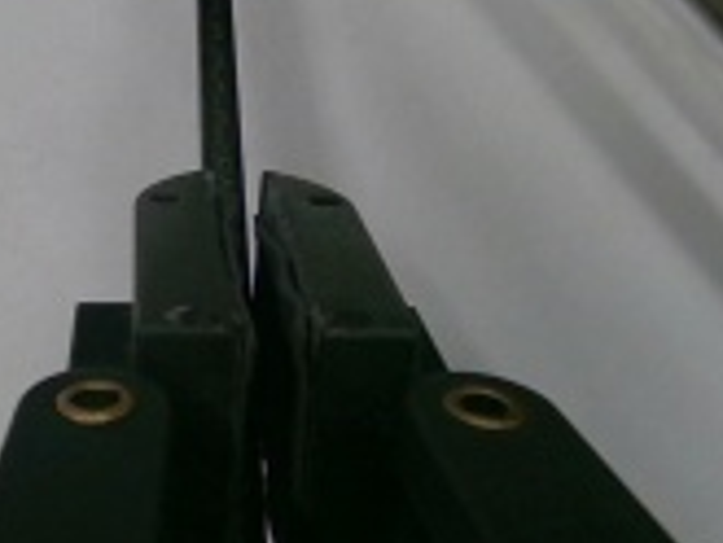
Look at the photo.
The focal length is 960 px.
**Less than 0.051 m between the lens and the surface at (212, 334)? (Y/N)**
N

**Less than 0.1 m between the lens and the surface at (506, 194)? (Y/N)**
N

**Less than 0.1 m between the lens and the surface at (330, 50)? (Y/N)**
N

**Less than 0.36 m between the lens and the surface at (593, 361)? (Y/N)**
Y

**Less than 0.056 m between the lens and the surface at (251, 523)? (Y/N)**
N

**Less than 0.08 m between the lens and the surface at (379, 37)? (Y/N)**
N

